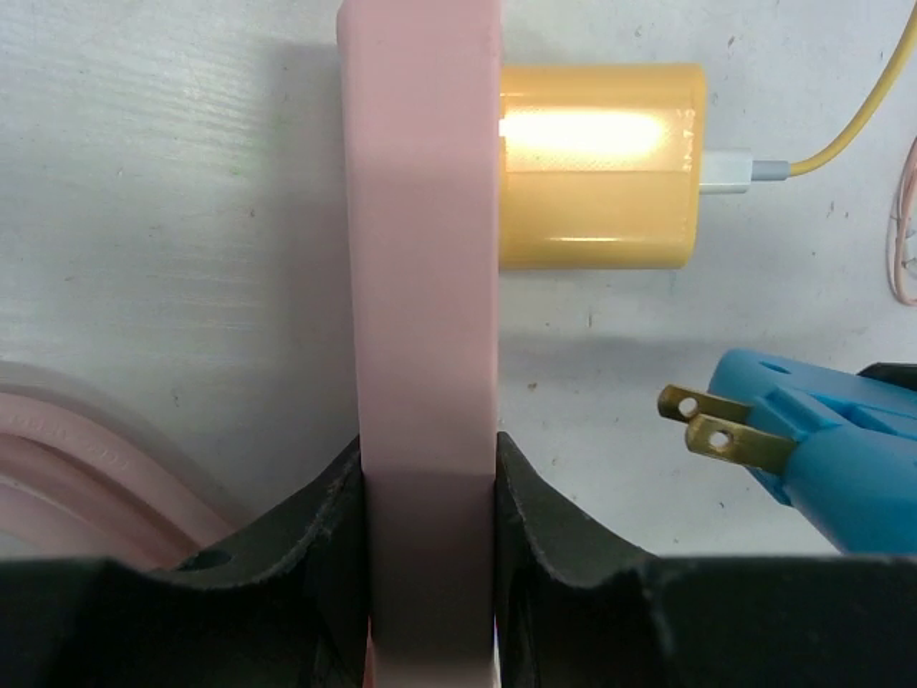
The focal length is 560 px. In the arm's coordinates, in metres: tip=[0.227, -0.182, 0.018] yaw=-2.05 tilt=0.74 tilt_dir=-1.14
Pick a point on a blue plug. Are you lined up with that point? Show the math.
Blue plug: at (838, 446)
Where the gripper would land if it went straight down: (416, 423)
Error right in the image ≈ 0.050 m
Error up in the image ≈ 0.017 m (measured in the arm's xy plane; from this camera angle, the point appears below the landing spot)
Image right, in the arm's axes = (cos(yaw), sin(yaw)) = (cos(-2.05), sin(-2.05)) = (-0.461, -0.887)
Image up, in the arm's axes = (-sin(yaw), cos(yaw)) = (0.887, -0.461)
Move = error right × image right + error up × image up = 0.050 × (-0.461, -0.887) + 0.017 × (0.887, -0.461) = (-0.008, -0.052) m
Goal = tip + move = (0.227, -0.182) + (-0.008, -0.052) = (0.219, -0.234) m
Distance to move = √((-0.008)² + (-0.052)²) = 0.053 m
Lined up (within 0.02 m)? 0.053 ≥ 0.02, so no
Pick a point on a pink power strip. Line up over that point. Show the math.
Pink power strip: at (423, 258)
Where the gripper would land if it went straight down: (416, 423)
Error right in the image ≈ -0.018 m
Error up in the image ≈ 0.052 m
Image right, in the arm's axes = (cos(yaw), sin(yaw)) = (cos(-2.05), sin(-2.05)) = (-0.461, -0.887)
Image up, in the arm's axes = (-sin(yaw), cos(yaw)) = (0.887, -0.461)
Move = error right × image right + error up × image up = -0.018 × (-0.461, -0.887) + 0.052 × (0.887, -0.461) = (0.054, -0.008) m
Goal = tip + move = (0.227, -0.182) + (0.054, -0.008) = (0.281, -0.190) m
Distance to move = √(0.054² + (-0.008)²) = 0.055 m
Lined up to begin with (within 0.02 m)? 0.055 ≥ 0.02, so no
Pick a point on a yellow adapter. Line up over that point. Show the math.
Yellow adapter: at (602, 164)
Where the gripper would land if it went straight down: (416, 423)
Error right in the image ≈ 0.027 m
Error up in the image ≈ 0.069 m
Image right, in the arm's axes = (cos(yaw), sin(yaw)) = (cos(-2.05), sin(-2.05)) = (-0.461, -0.887)
Image up, in the arm's axes = (-sin(yaw), cos(yaw)) = (0.887, -0.461)
Move = error right × image right + error up × image up = 0.027 × (-0.461, -0.887) + 0.069 × (0.887, -0.461) = (0.049, -0.056) m
Goal = tip + move = (0.227, -0.182) + (0.049, -0.056) = (0.276, -0.238) m
Distance to move = √(0.049² + (-0.056)²) = 0.074 m
Lined up to begin with (within 0.02 m)? 0.074 ≥ 0.02, so no
